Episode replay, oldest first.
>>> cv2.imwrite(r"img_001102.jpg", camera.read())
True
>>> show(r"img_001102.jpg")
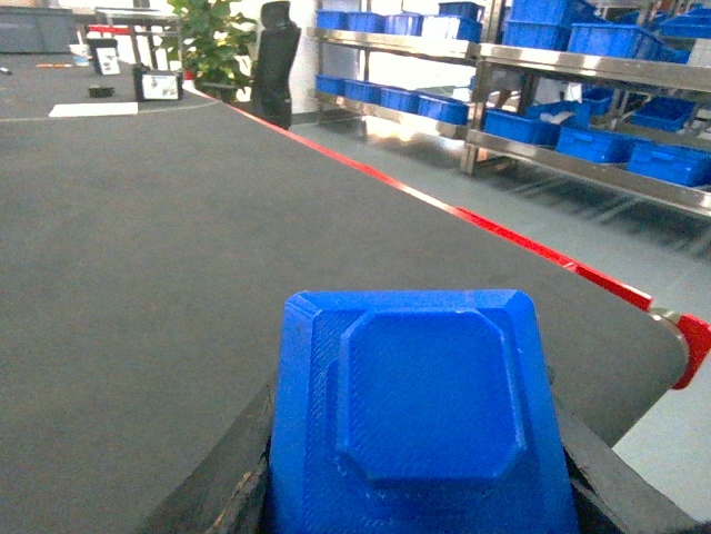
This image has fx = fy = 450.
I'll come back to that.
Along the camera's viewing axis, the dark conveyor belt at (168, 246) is 60 centimetres out.
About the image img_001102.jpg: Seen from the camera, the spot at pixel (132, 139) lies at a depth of 103 centimetres.
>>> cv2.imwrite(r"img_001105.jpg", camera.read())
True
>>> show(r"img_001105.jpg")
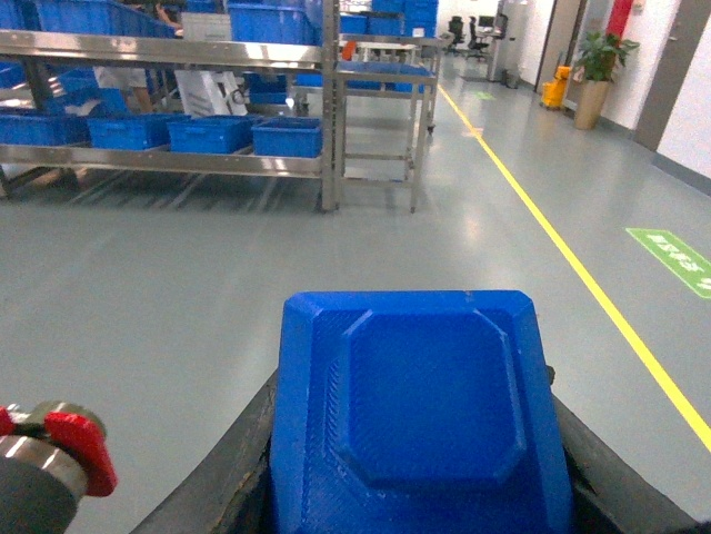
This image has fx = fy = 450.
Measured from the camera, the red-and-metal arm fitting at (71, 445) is 36 centimetres away.
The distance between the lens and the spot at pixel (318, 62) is 218 centimetres.
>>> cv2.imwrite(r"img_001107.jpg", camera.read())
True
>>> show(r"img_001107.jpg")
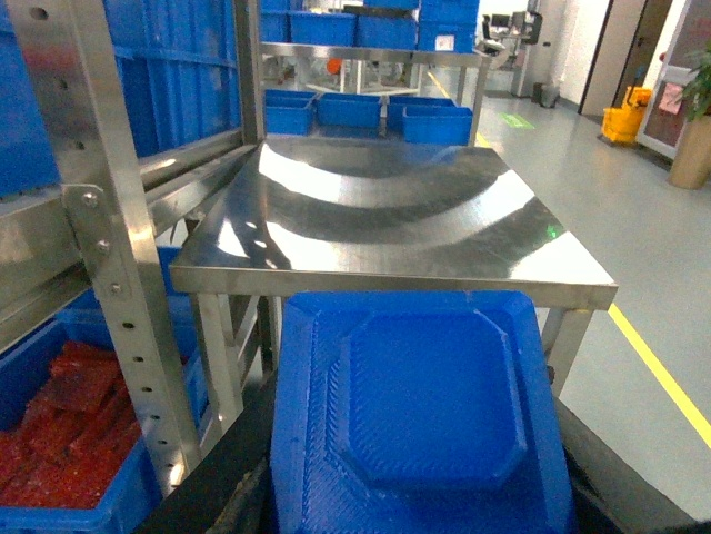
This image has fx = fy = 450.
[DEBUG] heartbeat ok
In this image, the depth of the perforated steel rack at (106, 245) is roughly 43 centimetres.
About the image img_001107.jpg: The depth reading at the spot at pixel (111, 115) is 39 centimetres.
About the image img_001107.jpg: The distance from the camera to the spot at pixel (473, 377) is 7 centimetres.
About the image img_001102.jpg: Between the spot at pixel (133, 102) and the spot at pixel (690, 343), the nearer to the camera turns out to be the spot at pixel (690, 343).
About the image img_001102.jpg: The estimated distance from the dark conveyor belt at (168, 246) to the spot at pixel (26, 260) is 16 centimetres.
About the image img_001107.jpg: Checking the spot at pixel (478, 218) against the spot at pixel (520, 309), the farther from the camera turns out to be the spot at pixel (478, 218).
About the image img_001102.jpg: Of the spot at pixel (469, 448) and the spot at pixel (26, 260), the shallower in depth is the spot at pixel (469, 448).
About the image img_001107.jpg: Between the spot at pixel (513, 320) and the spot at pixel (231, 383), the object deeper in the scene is the spot at pixel (231, 383).
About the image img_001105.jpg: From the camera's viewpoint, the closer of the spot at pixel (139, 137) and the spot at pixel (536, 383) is the spot at pixel (536, 383).
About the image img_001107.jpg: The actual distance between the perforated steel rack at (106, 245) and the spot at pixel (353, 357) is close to 44 centimetres.
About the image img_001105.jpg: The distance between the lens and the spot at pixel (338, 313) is 7 centimetres.
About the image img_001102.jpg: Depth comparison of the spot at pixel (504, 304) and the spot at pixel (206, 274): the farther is the spot at pixel (206, 274).
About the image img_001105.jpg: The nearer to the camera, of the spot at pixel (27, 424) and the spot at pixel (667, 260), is the spot at pixel (27, 424).
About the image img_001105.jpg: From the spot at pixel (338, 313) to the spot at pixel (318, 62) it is 237 centimetres.
